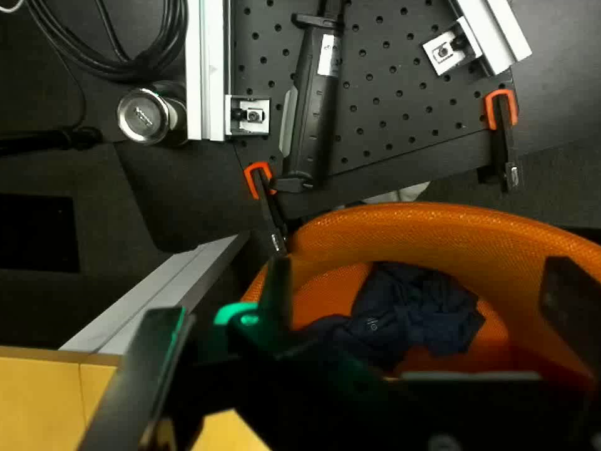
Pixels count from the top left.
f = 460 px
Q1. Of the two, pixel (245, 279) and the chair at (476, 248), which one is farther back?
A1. Pixel (245, 279) is the farther one.

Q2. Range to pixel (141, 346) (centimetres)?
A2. Depth: 10.3 centimetres.

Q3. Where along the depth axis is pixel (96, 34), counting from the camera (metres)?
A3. Roughly 0.514 metres.

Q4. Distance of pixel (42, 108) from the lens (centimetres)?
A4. 130.6 centimetres.

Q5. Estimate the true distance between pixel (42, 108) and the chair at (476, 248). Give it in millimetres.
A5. Looks like 1247 millimetres.

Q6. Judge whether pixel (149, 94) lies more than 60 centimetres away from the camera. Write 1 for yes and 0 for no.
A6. 0

